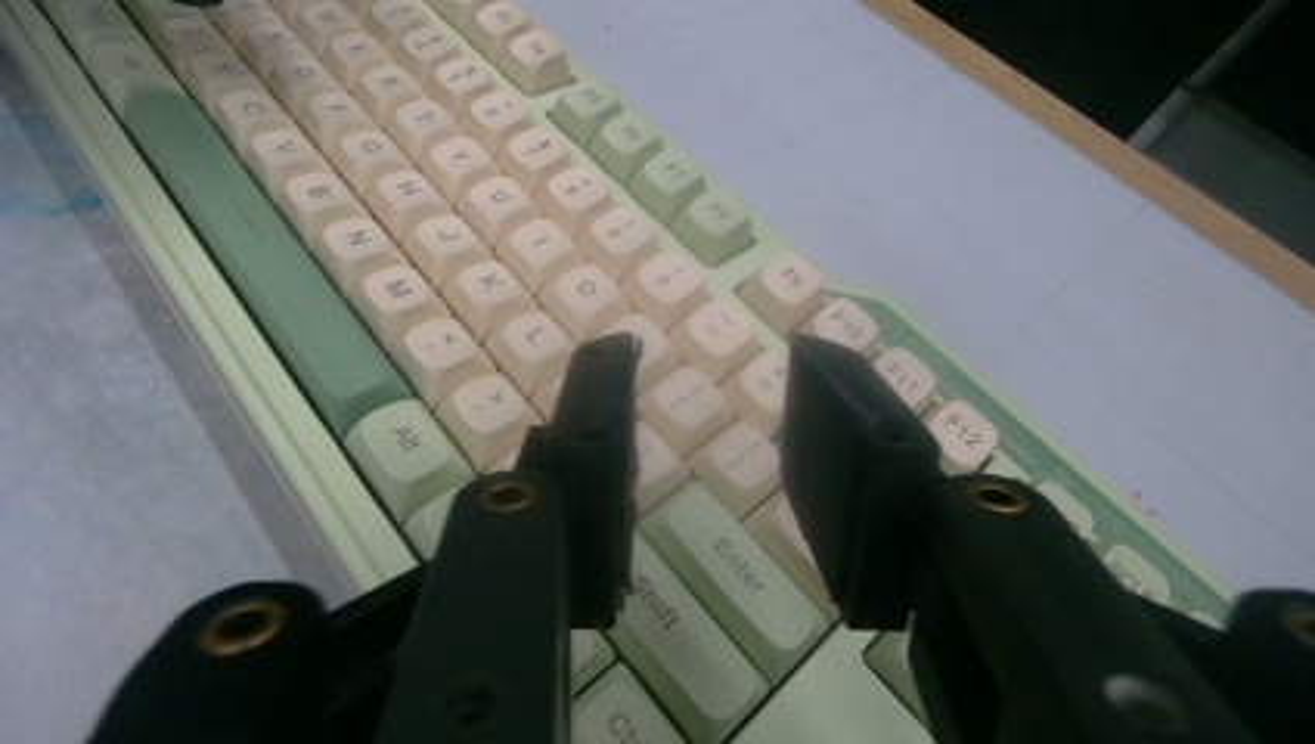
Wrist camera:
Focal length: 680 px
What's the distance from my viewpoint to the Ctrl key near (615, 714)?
Depth: 0.116 m.
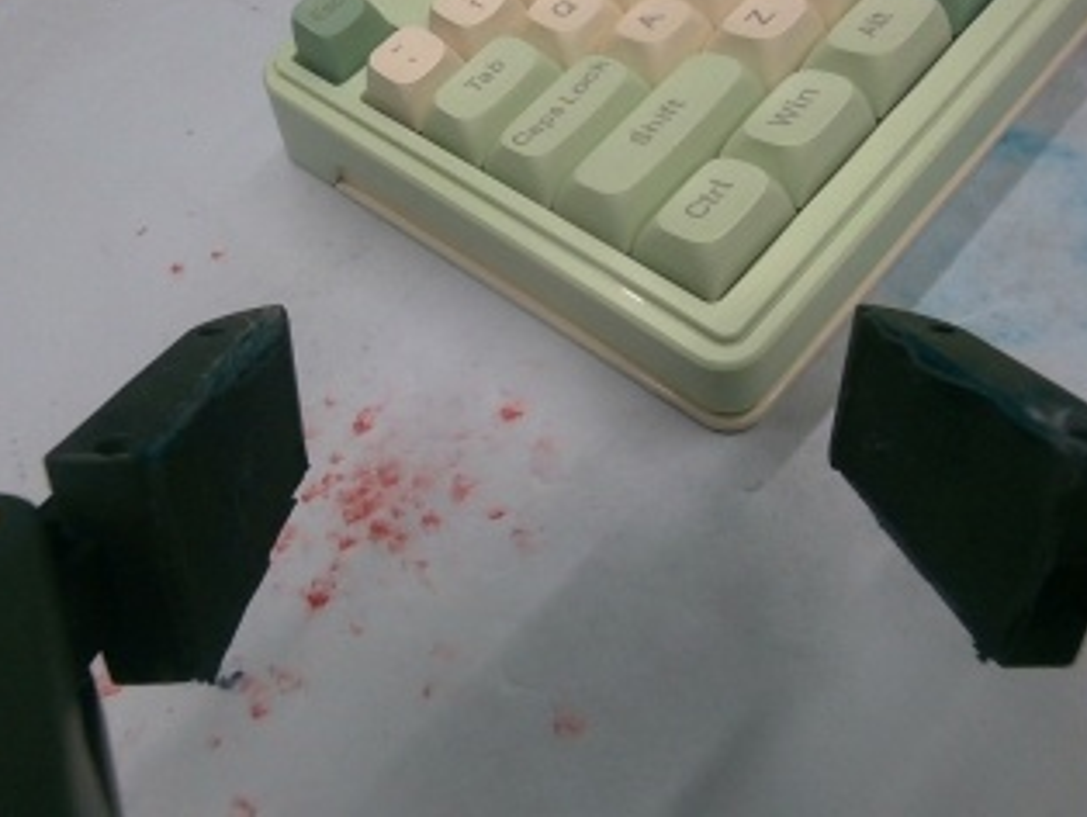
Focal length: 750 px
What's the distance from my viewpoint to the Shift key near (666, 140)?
Depth: 0.130 m.
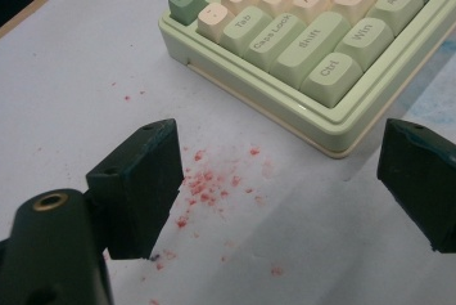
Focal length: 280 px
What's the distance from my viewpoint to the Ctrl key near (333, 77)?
Depth: 0.115 m.
